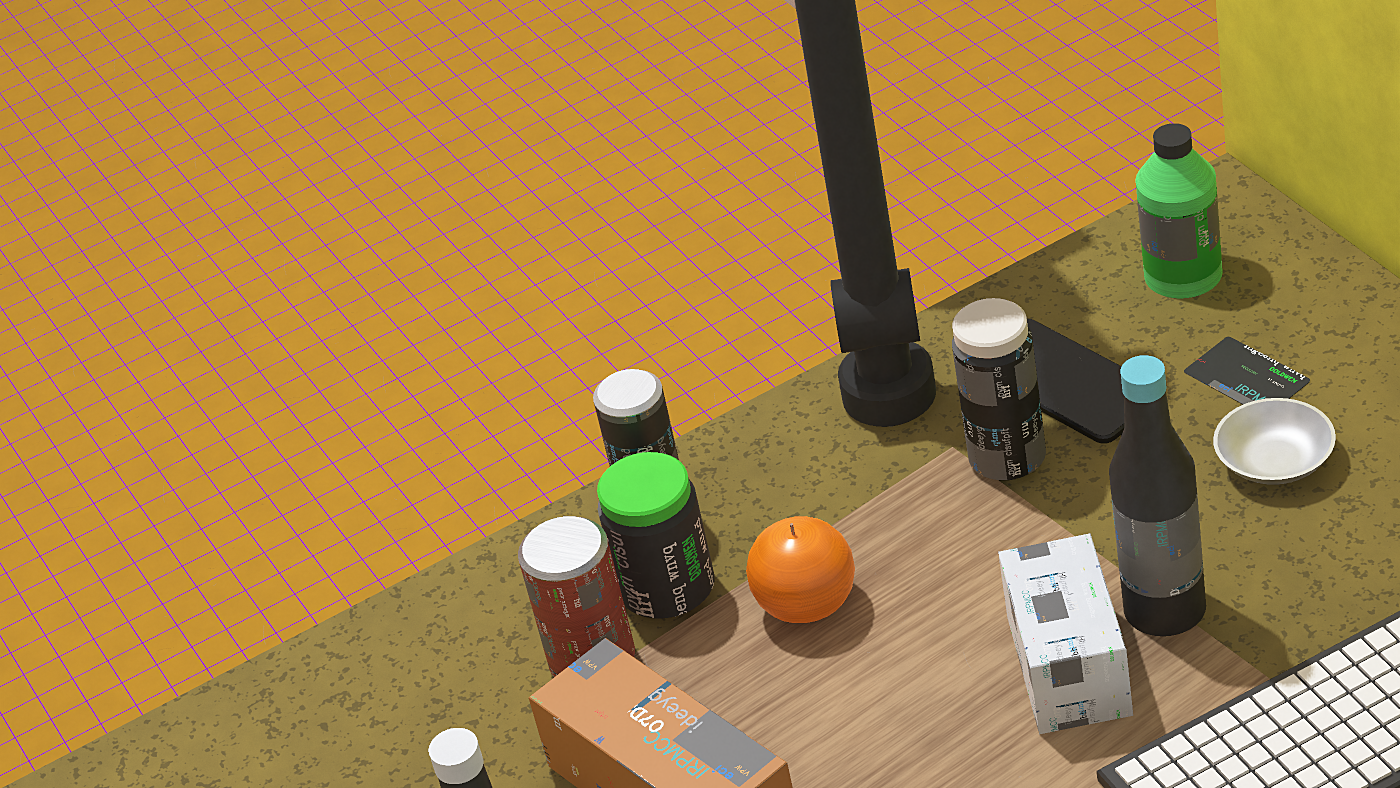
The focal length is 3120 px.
Question: Estimate how far from the lens the card at (1245, 373) is.
Answer: Roughly 2.45 meters

Question: How much distance lies between the bottle at (1155, 510) and the card at (1245, 373), point to point?
Answer: Roughly 0.32 meters

Question: How far is the bottle at (1155, 510) from me, looking through this camera?
Answer: Roughly 2.17 meters

Question: Estimate how far the box at (1066, 634) lies from the jar at (655, 535) in the physical scene.
Answer: Roughly 0.32 meters

Question: Work out how far the jar at (655, 535) is from the camera's viewpoint.
Answer: Roughly 2.29 meters

Question: does the camera sit more than 1.9 meters from point (594, 471)
Answer: Yes

